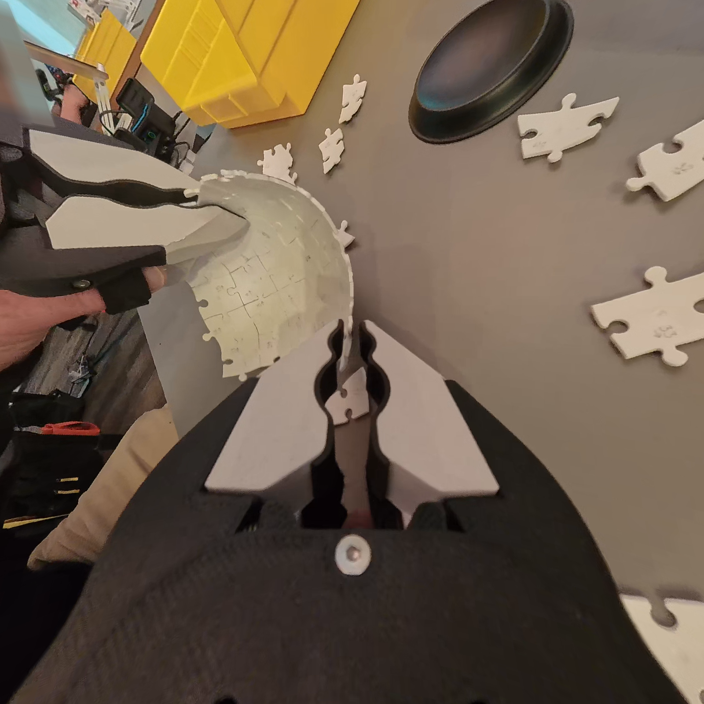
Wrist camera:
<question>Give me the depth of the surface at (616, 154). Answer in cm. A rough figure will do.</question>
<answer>13</answer>
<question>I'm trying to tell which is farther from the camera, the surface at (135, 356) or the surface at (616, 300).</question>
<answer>surface at (135, 356)</answer>
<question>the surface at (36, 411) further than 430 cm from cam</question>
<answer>no</answer>
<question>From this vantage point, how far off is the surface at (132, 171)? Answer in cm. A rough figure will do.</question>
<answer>15</answer>
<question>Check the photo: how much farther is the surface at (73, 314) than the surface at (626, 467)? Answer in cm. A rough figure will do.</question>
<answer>5</answer>
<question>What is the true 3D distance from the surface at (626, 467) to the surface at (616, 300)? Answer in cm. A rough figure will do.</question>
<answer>6</answer>
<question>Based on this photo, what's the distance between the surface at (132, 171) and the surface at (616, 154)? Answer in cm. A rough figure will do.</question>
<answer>23</answer>
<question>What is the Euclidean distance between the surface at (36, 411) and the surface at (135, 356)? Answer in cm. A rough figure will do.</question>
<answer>92</answer>
